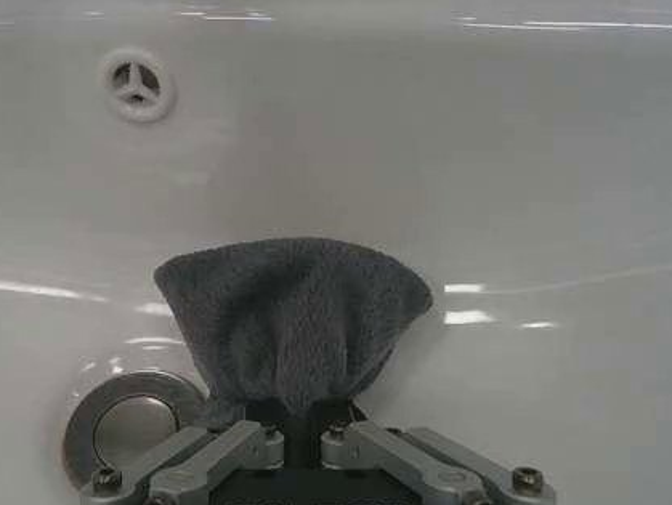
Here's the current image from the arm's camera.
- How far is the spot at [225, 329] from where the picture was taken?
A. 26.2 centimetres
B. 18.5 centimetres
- B
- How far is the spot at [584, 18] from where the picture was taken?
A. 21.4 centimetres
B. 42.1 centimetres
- A
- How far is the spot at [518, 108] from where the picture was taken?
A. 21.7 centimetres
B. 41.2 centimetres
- A
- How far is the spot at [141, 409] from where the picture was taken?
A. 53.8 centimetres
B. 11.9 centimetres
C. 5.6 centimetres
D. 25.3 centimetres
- D
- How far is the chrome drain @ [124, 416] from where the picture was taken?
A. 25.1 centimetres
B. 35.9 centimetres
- A
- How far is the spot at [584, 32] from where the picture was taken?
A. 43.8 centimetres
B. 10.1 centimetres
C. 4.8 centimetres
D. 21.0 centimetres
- D
